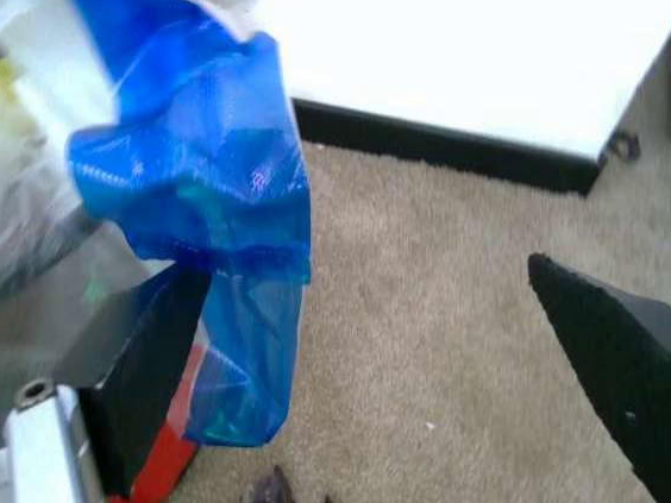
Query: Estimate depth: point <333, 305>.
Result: 44.0 centimeters, roughly.
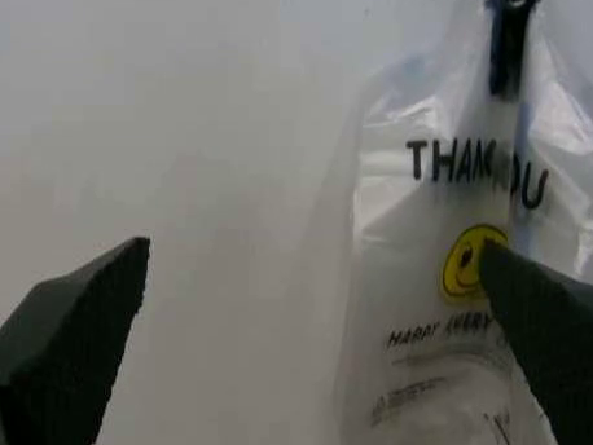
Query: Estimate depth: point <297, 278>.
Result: 46.7 centimeters, roughly.
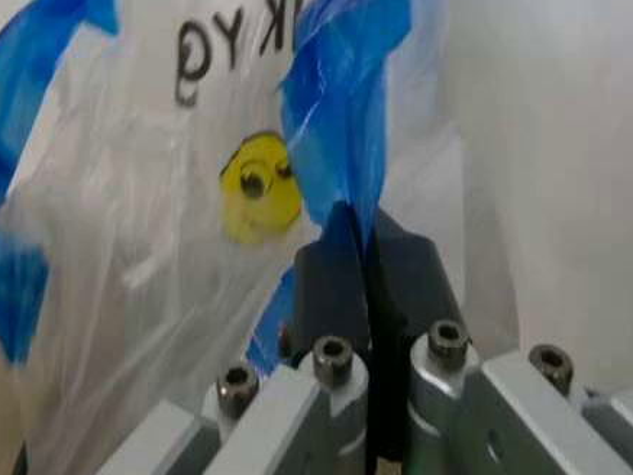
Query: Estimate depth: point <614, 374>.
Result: 56.1 centimeters, roughly.
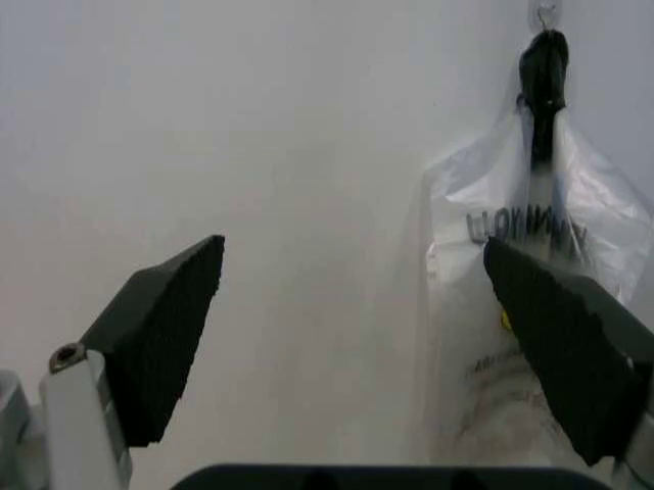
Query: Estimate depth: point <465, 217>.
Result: 38.4 centimeters, roughly.
